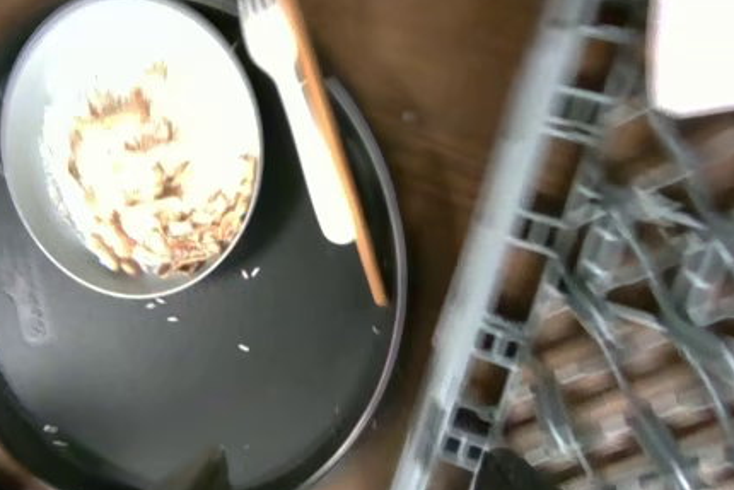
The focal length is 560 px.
Say how far the tool tip is from the dishwasher rack at column 668, row 359. Roughly is fine.
268 mm.

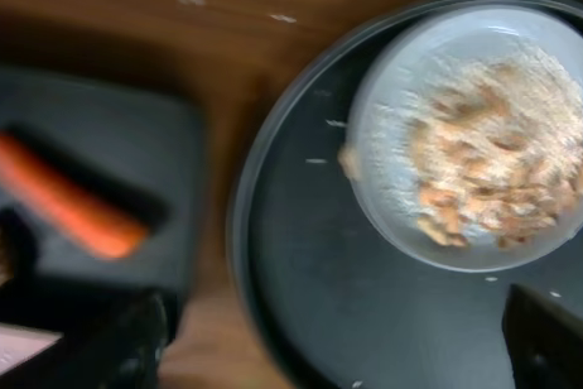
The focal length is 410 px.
Say how far the tool tip is from the round black tray at column 299, row 301. Roughly is fine.
250 mm.

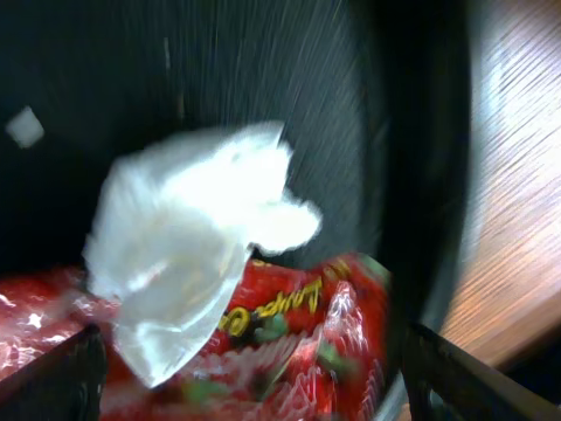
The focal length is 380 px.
Say how far the tool tip is from the round black tray at column 57, row 70. Roughly is fine.
83 mm.

